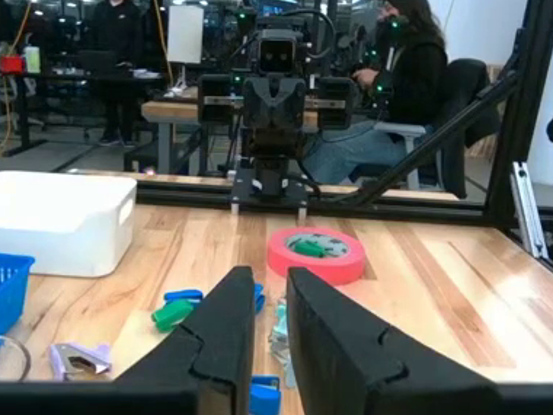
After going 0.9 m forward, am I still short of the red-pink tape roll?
no
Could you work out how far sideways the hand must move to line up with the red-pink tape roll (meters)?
0.114 m to the right
